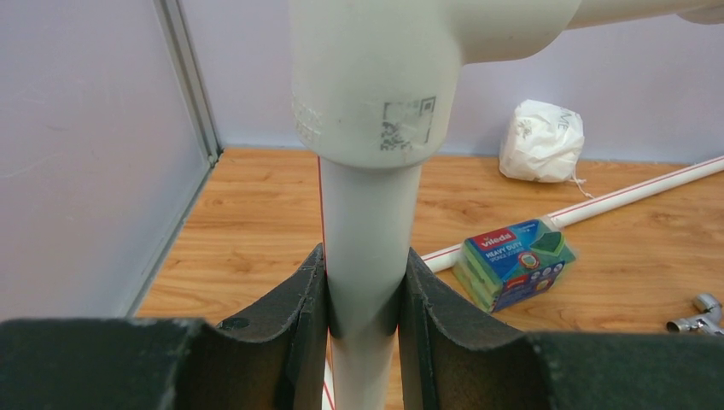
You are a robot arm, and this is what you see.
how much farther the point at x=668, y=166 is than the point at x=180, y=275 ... 0.209 meters.
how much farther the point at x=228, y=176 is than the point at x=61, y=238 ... 0.239 meters.
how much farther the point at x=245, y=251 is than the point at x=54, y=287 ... 0.127 meters.
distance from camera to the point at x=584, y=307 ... 0.455 meters.
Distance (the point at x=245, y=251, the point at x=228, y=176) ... 0.179 meters.
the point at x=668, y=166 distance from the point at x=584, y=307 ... 0.426 meters.
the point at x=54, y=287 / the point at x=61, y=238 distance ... 0.051 meters.
